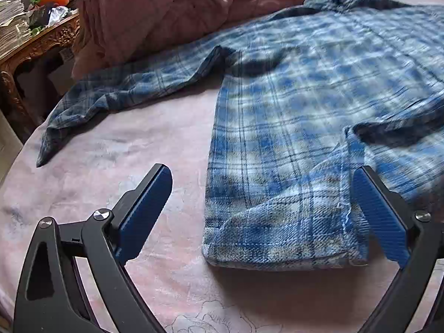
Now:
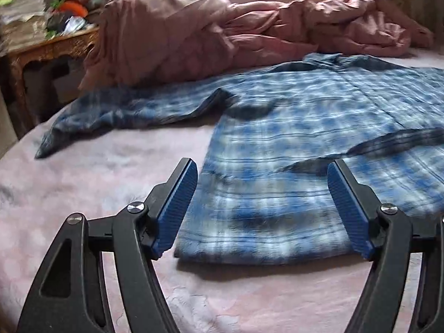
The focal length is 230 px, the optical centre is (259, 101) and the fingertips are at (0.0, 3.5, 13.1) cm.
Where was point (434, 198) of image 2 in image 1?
out of view
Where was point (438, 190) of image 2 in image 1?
out of view
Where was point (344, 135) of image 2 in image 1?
[365, 83]
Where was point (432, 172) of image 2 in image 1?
out of view
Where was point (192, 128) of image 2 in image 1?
[194, 96]
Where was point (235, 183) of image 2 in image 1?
[253, 157]
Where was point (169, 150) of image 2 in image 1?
[172, 126]
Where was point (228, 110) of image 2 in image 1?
[231, 69]
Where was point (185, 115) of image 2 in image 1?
[184, 82]
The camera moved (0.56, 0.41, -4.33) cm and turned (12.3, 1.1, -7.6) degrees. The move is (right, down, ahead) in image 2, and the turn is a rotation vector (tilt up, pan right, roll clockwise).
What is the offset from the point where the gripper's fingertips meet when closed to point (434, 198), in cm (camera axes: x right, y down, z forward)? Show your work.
In image 1: out of view, so can't triangulate
Estimated depth ≈ 15.5 cm
Right of the camera ≈ 16.5 cm
Down from the camera ≈ 9.1 cm
Offset = (right, down, depth) − fingertips = (16.5, 9.1, 15.5) − (0.0, 3.5, 13.1) = (16.5, 5.6, 2.4) cm
Between the fingers? no
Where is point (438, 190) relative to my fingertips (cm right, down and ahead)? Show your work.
In image 1: out of view, so can't triangulate
Estimated depth ≈ 16.0 cm
Right of the camera ≈ 17.4 cm
Down from the camera ≈ 8.7 cm
Offset = (right, down, depth) − fingertips = (17.4, 8.7, 16.0) − (0.0, 3.5, 13.1) = (17.4, 5.2, 2.9) cm
Between the fingers? no
